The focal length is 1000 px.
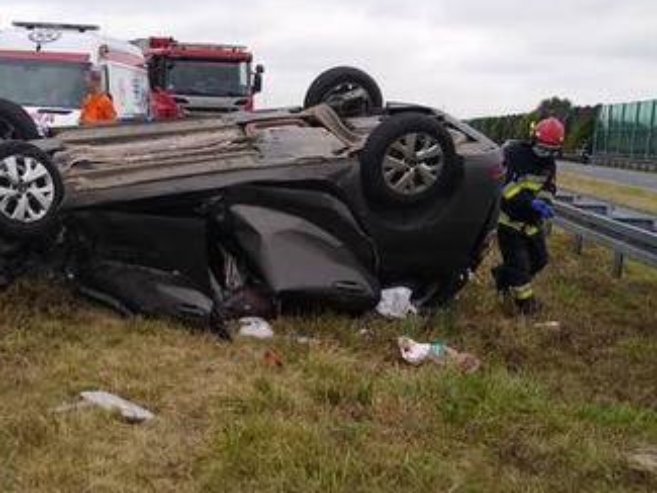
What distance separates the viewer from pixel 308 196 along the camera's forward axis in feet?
20.1

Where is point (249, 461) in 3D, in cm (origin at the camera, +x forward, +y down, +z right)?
(340, 74, -27)

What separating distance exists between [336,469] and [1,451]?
1.16 meters

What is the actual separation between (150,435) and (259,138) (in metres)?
3.08

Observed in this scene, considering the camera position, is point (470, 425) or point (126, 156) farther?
point (126, 156)

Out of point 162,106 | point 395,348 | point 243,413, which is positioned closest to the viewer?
point 243,413

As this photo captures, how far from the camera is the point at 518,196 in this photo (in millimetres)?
7563

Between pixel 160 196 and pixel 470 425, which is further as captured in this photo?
pixel 160 196

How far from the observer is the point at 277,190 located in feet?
19.9

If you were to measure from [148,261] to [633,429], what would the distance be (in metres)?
2.84

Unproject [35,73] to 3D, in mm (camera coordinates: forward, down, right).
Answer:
(13558, -2382, -4032)

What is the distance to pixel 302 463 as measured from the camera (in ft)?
11.2

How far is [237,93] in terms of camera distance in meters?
19.9

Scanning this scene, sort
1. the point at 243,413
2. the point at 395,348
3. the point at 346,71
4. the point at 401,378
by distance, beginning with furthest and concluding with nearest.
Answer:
the point at 346,71 → the point at 395,348 → the point at 401,378 → the point at 243,413

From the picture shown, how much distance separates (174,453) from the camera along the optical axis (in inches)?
138

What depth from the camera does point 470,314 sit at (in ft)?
23.1

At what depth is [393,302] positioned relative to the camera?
21.2 ft

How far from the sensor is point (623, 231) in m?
8.66

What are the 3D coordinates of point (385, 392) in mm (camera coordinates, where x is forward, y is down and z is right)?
(4488, 655, 249)

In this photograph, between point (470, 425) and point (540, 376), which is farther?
point (540, 376)

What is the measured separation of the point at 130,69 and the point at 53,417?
13051mm

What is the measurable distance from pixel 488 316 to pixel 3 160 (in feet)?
11.3

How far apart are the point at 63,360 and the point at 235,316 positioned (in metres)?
1.43
